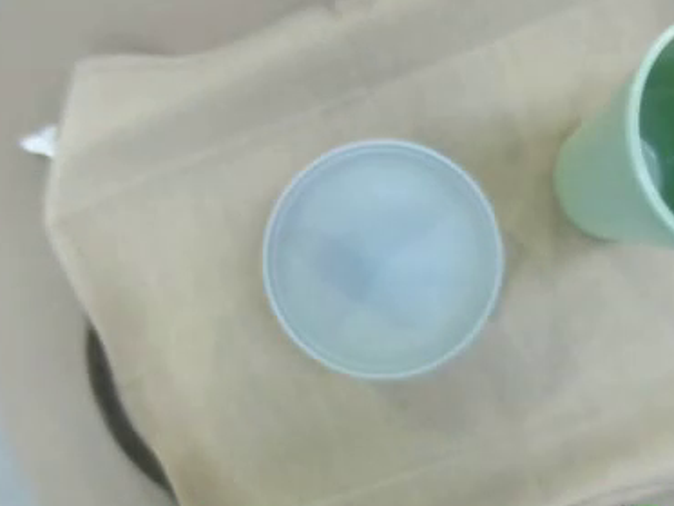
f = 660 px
Question: the depth at the white bowl located at [383, 258], in metres? Number only.
Answer: 0.337

Question: Report the depth value at the beige mat located at [517, 396]. Give it in metres. Number only.
Answer: 0.364

Question: What's the range from the camera to the point at [611, 379], in metres? Number only.
Answer: 0.360

Question: Tell me the distance between the camera and the point at [96, 465]. Give it in metres. Number only.
Answer: 0.369

Question: Estimate how far from the lens the point at [263, 173] is. Give it in metres. Number only.
Answer: 0.359

Question: the depth at the point at [421, 144], in metres? Number only.
Answer: 0.348

